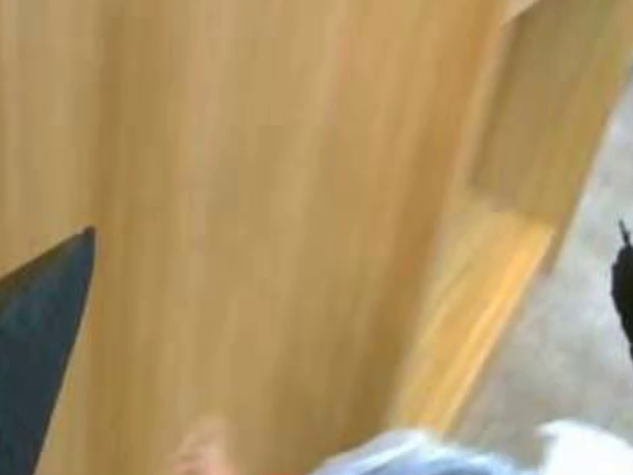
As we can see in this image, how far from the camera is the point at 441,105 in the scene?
0.265 m

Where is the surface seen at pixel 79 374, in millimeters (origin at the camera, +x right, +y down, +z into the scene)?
(-169, 74, 472)

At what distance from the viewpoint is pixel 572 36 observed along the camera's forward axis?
74.0 centimetres

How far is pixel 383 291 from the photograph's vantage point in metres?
0.307

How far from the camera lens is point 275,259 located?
33.7 centimetres

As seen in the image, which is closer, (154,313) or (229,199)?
(229,199)

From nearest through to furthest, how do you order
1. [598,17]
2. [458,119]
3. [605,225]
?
[458,119] < [598,17] < [605,225]

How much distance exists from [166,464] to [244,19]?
24.2cm

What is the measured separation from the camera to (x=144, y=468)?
1.496 ft

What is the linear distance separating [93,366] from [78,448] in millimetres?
72

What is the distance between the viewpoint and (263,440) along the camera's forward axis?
382 millimetres

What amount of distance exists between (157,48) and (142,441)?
8.27 inches

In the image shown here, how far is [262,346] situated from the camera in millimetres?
361

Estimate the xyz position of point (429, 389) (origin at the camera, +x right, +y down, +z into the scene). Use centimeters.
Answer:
(9.3, 9.4, 54.9)

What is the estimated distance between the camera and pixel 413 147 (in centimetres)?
27.7

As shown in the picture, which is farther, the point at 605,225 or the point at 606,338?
the point at 605,225

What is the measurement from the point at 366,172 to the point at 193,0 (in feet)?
0.343

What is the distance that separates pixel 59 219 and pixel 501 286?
437mm

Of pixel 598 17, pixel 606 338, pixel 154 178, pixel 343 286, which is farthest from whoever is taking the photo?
pixel 606 338

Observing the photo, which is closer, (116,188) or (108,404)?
(116,188)

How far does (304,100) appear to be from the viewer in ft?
0.985

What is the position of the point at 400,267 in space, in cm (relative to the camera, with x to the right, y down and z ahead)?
(3.7, 1.0, 29.7)

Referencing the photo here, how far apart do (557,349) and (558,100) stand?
8.43 inches
